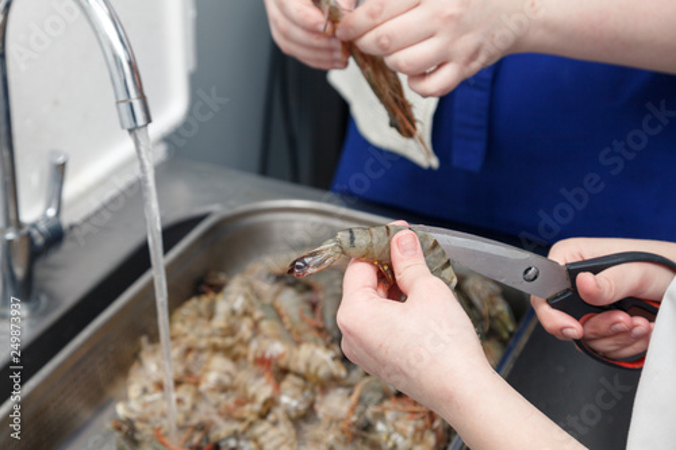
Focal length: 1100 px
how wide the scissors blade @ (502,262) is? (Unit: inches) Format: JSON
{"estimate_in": 1.0}
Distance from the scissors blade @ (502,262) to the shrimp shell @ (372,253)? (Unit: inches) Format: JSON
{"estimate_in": 3.4}
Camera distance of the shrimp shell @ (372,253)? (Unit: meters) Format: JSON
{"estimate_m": 0.688}
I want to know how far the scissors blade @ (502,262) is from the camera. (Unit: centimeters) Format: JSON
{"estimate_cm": 70.4}
